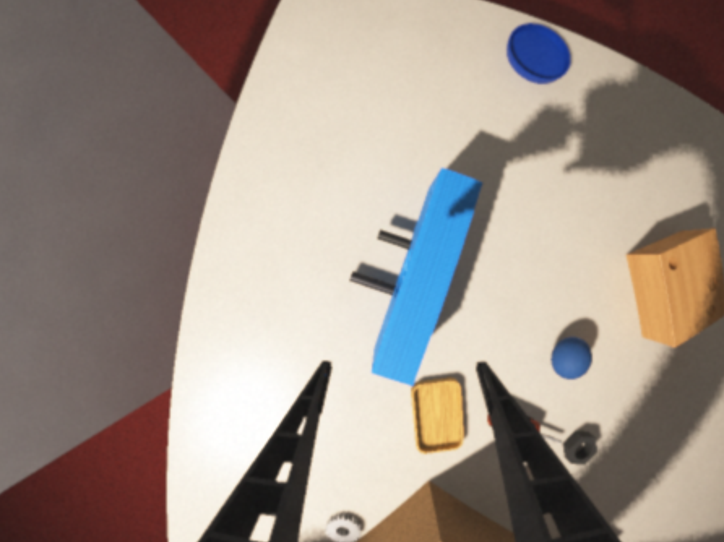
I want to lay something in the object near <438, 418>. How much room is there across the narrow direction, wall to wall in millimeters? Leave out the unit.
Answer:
40
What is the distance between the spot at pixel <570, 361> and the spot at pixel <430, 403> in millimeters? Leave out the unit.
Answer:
131
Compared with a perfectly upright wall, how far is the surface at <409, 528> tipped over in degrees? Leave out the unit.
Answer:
0
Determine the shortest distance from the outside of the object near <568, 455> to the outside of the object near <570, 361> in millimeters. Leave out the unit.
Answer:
69
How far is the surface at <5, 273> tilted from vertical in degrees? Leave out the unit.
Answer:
0
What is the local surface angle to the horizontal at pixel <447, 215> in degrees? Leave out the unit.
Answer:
0
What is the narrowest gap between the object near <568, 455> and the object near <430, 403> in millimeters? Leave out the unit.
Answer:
111
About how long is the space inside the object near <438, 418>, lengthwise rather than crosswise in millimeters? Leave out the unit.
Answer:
67
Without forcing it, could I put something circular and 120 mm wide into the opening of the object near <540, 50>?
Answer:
no
